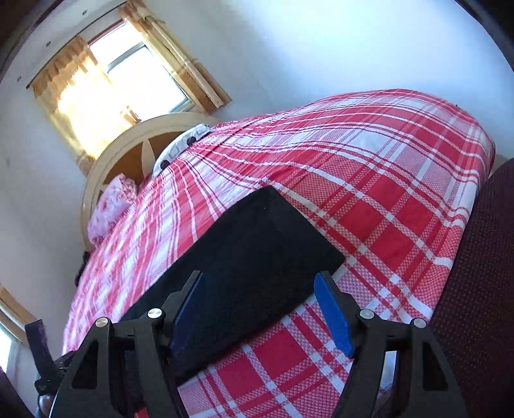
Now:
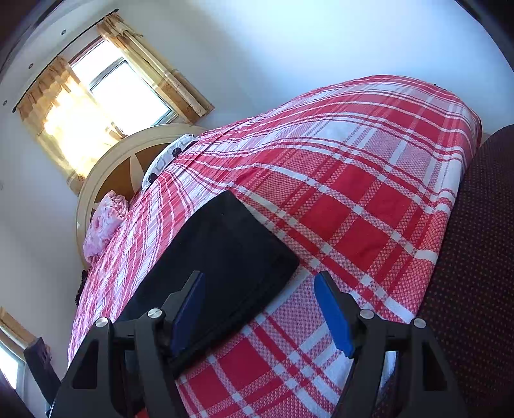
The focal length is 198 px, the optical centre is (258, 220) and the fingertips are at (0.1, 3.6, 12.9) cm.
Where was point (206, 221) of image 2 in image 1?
[247, 213]
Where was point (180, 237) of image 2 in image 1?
[216, 227]
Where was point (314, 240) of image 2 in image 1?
[352, 240]
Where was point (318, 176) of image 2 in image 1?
[355, 182]
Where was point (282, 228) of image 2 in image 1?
[322, 227]
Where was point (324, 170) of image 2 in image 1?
[360, 177]
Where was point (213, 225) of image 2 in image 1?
[254, 217]
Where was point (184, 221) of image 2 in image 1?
[209, 210]
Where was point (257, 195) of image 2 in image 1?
[296, 194]
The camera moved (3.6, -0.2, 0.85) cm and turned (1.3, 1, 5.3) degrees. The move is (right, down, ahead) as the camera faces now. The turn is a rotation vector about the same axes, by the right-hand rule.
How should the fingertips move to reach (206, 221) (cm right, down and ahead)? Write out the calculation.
Match in image 1: (247, 213)
Lens distortion: small
Without the rotation = (247, 213) rotated by (-1.3, -1, -5.3) degrees = (243, 219)
Parallax in x = 243 − 206 = 37 px
Pixels from centre = 243 − 258 = -15 px
Depth = (focal length × move right − pixels from centre × move ahead) ÷ parallax = (198 × 3.6 − (-15) × 0.85) ÷ 37 = (712.8 − (-12.75)) ÷ 37 = 725.55 ÷ 37 = 19.6 cm
Right of the camera ≈ -5.3 cm
Down from the camera ≈ 0.1 cm
Offset = (right, down, depth) − fingertips = (-5.3, 0.1, 19.6) − (0.1, 3.6, 12.9) = (-5.4, -3.5, 6.7) cm
Between the fingers? no
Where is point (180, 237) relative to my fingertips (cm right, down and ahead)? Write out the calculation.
Match in image 1: (216, 227)
Lens distortion: too large to triangulate
Depth by eye ≈ 19.5 cm
Right of the camera ≈ -8.2 cm
Down from the camera ≈ 1.8 cm
Offset = (right, down, depth) − fingertips = (-8.2, 1.8, 19.5) − (0.1, 3.6, 12.9) = (-8.3, -1.8, 6.6) cm
Between the fingers? no
